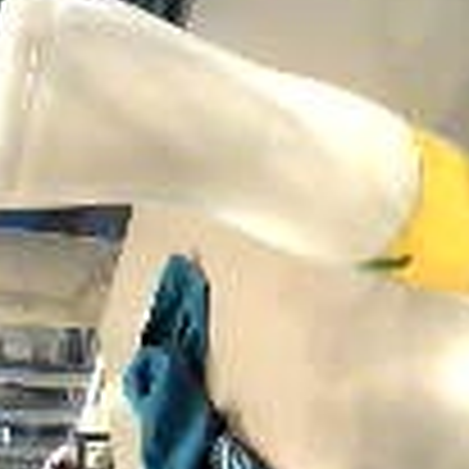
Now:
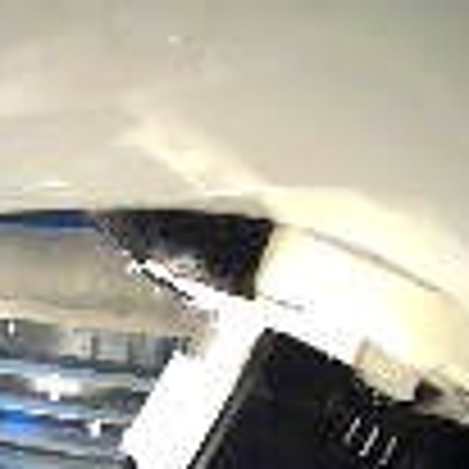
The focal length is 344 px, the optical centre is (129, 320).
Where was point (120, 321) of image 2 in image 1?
[26, 316]
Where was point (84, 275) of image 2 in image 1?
out of view
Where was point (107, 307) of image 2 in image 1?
[12, 303]
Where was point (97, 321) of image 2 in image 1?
[4, 316]
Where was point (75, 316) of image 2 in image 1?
out of view
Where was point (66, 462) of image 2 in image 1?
out of view
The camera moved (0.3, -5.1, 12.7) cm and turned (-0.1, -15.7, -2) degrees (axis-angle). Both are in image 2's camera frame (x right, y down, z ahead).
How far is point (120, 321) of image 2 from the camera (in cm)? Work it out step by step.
In image 1: (26, 316)
Lens distortion: small
With the camera's turn undone = (26, 316) rotated by (0.1, 15.7, 2) degrees = (123, 314)
Disparity in y = 314 - 321 = -7 px, too small to triangulate
Estimated depth ~ 195.8 cm
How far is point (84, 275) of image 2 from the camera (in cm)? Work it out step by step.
In image 1: out of view, so can't triangulate
Estimated depth ~ 182.7 cm
